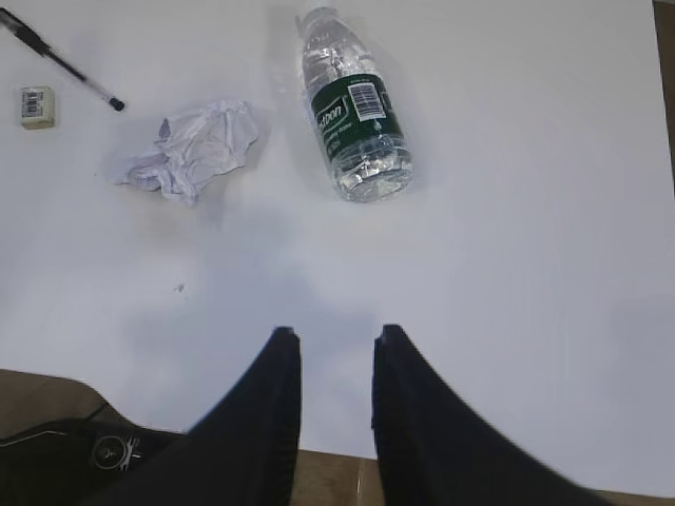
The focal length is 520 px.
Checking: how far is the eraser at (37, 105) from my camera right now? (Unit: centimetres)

Roughly 41.2 cm.

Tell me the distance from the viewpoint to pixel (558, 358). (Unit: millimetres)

Roughly 392 mm from the viewpoint.

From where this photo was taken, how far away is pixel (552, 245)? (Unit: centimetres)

That's 42.2 cm.

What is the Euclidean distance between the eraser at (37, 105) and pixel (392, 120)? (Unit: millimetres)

approx 280 mm

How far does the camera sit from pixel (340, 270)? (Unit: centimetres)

It's roughly 40.2 cm from the lens.

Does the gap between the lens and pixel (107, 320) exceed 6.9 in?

yes

